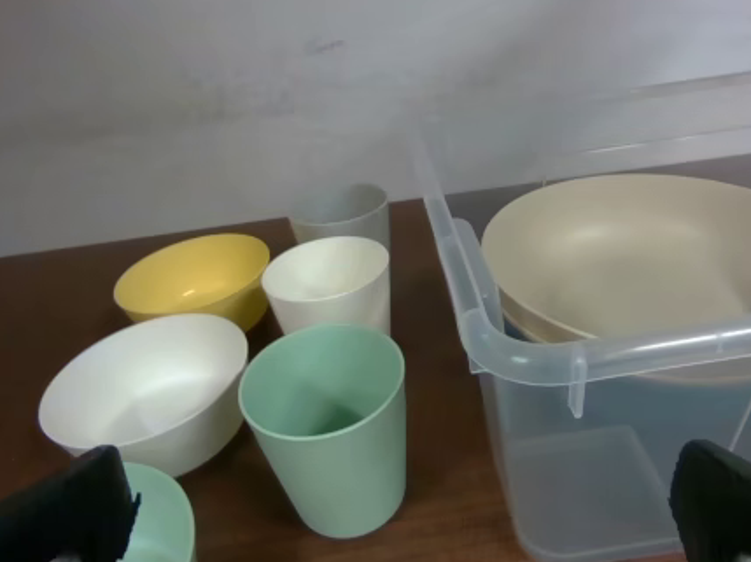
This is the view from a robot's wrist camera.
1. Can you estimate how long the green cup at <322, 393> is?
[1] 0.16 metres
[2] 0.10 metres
[2]
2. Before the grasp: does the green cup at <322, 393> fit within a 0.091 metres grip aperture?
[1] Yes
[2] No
[1]
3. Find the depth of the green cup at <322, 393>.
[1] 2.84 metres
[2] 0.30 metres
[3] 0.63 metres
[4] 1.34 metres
[2]
